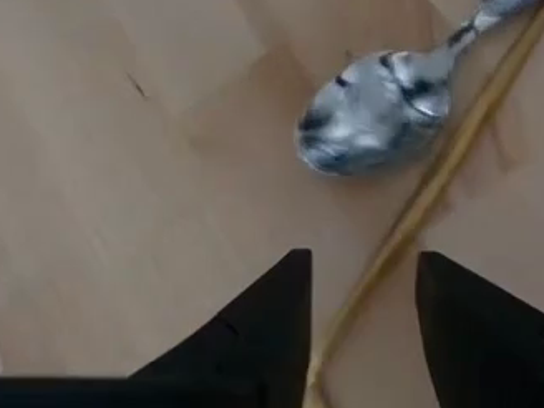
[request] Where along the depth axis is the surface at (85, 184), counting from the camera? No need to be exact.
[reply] 19 cm
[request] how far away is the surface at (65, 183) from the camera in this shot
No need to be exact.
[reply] 20 cm
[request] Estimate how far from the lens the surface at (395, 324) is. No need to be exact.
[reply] 15 cm
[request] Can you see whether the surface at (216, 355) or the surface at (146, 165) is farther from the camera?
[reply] the surface at (146, 165)
